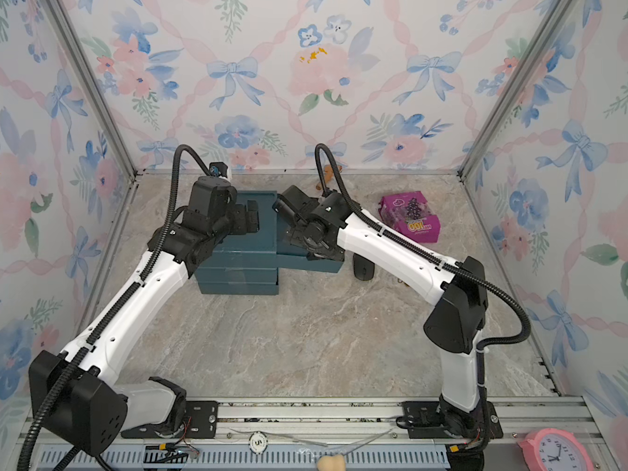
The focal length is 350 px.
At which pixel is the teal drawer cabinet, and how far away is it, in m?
(242, 265), 0.819 m
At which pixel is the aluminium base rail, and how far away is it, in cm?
(372, 424), 76.5 cm
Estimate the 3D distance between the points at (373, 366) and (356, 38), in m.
0.834
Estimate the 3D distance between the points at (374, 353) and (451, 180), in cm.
69.8
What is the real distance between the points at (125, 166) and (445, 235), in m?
1.084
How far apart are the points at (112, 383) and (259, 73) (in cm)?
83.8
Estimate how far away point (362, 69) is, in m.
0.984
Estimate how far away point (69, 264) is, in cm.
91.8
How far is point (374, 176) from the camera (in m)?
1.232
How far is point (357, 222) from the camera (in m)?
0.570
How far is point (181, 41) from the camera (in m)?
0.924
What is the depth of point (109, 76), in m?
0.994
